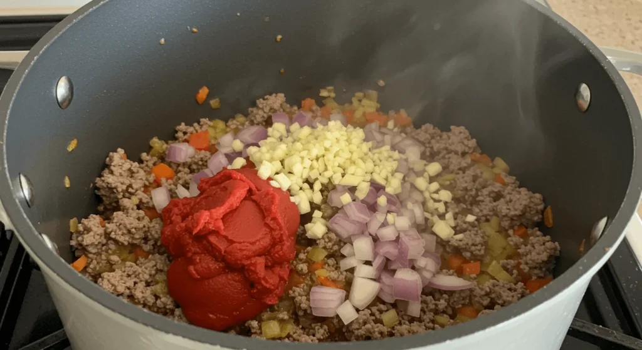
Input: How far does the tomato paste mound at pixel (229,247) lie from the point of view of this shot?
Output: 42.7 cm
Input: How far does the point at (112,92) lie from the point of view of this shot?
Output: 46.6 cm
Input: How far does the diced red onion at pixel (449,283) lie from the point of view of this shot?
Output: 45.3 cm
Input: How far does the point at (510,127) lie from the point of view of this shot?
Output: 50.5 cm
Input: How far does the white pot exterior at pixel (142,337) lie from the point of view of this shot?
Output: 32.7 cm
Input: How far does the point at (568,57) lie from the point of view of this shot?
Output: 43.6 cm
